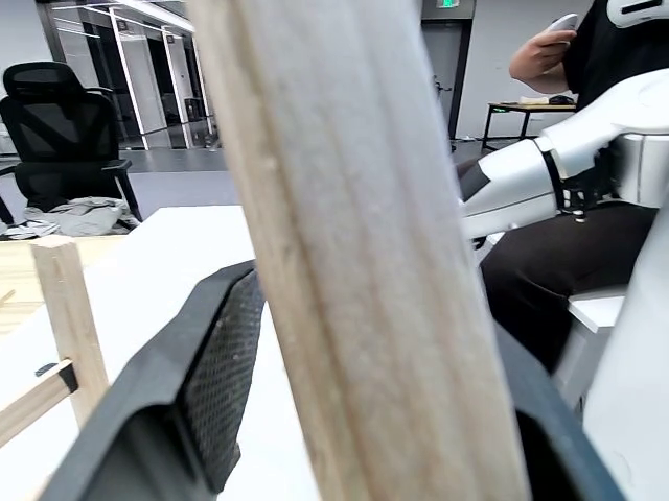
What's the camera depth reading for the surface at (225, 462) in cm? about 6.9cm
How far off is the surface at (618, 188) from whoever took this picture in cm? about 25.6cm
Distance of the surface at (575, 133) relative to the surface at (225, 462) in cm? about 32.8cm
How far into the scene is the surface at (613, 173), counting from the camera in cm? about 25.6cm
